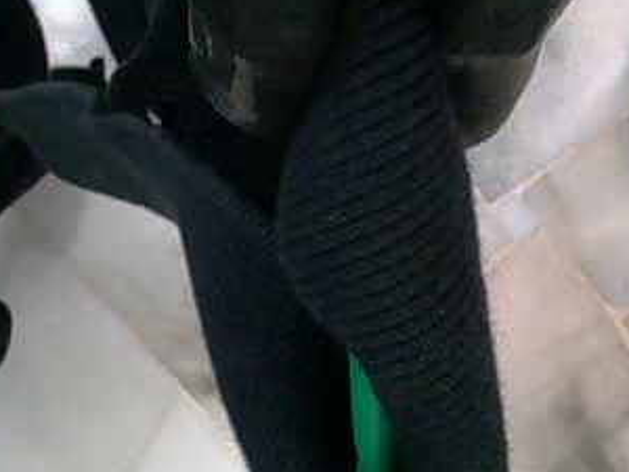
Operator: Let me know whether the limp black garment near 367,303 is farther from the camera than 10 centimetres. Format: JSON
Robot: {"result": false}
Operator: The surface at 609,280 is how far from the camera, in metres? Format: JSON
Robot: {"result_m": 0.729}
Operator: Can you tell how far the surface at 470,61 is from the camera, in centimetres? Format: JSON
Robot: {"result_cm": 7.2}
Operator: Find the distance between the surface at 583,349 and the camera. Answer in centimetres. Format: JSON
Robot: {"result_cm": 75.2}
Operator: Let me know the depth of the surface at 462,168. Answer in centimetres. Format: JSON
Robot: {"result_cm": 7.2}
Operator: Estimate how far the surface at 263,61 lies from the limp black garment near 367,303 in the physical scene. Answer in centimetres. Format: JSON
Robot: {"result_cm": 2.2}
